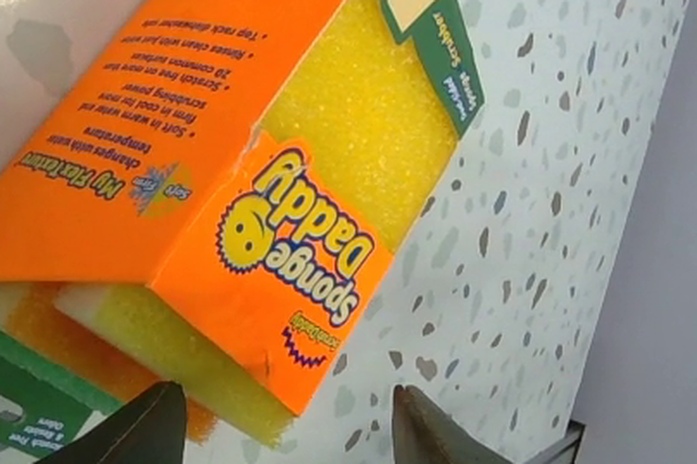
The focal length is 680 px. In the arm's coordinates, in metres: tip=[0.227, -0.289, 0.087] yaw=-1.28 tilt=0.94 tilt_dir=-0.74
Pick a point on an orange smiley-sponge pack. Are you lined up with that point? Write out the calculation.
Orange smiley-sponge pack: at (206, 213)
Going straight down, the gripper lands at: (249, 380)
Offset right in the image ≈ -0.010 m
Offset up in the image ≈ 0.041 m
Image right, in the arm's axes = (cos(yaw), sin(yaw)) = (cos(-1.28), sin(-1.28)) = (0.287, -0.958)
Image up, in the arm's axes = (-sin(yaw), cos(yaw)) = (0.958, 0.287)
Move = offset right × image right + offset up × image up = -0.010 × (0.287, -0.958) + 0.041 × (0.958, 0.287) = (0.036, 0.021) m
Target = tip + move = (0.227, -0.289) + (0.036, 0.021) = (0.263, -0.268) m
Distance to move = √(0.036² + 0.021²) = 0.042 m
Lined up (within 0.02 m)? 0.042 ≥ 0.02, so no
